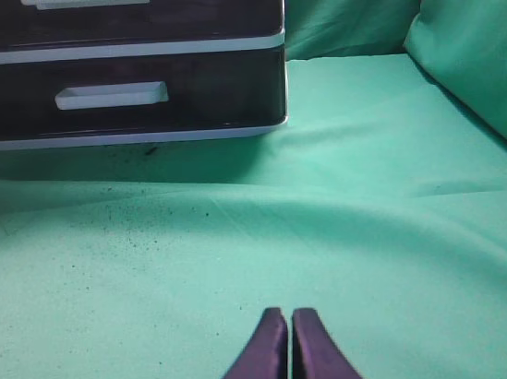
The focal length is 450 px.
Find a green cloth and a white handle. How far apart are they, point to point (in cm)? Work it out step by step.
Green cloth: pixel (384, 214), depth ≈ 35.7 cm
White handle: pixel (132, 94), depth ≈ 40.7 cm
Difference across the image ≈ 24.0 cm
Depth difference = 40.7 - 35.7 = 5.0 cm
Total distance = √(difference across the image² + depth difference²) = √(24.0² + 5.0²) = 24.5 cm
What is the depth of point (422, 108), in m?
0.487
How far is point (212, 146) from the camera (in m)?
0.454
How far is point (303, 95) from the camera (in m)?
0.525
